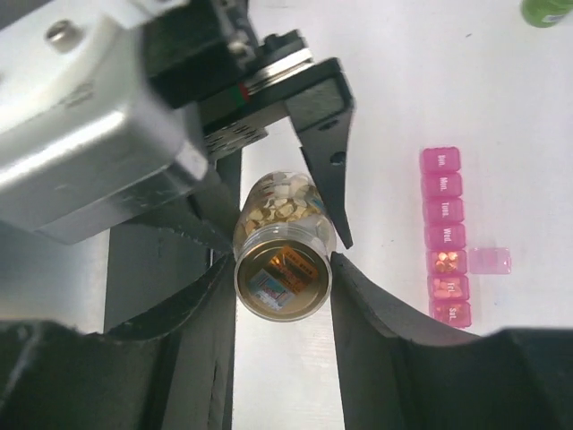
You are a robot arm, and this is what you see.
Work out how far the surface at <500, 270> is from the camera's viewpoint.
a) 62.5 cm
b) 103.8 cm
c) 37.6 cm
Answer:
c
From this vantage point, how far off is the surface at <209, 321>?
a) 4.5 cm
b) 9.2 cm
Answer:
b
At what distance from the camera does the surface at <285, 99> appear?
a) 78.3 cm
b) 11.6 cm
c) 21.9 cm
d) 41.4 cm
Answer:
b
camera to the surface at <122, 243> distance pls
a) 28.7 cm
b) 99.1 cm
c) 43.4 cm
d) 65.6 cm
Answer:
c
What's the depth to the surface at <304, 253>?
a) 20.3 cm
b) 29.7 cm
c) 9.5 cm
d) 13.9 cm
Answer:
d
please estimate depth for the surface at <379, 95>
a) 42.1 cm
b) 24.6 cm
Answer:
a
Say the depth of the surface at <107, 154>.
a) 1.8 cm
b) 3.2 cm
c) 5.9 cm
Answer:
c
